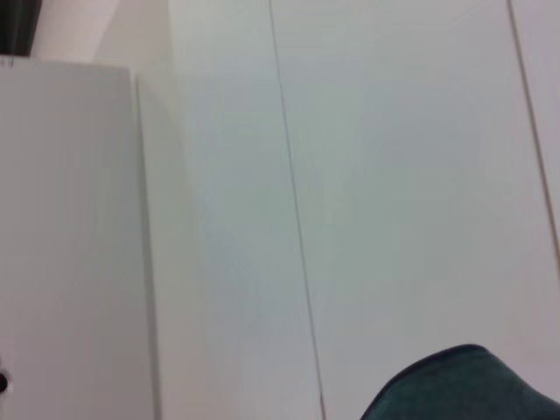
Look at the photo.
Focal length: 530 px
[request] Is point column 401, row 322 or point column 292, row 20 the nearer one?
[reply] point column 401, row 322
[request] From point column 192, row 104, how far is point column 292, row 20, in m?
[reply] 0.343
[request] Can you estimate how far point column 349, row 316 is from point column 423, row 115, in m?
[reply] 0.251
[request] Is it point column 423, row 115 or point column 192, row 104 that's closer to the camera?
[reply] point column 423, row 115
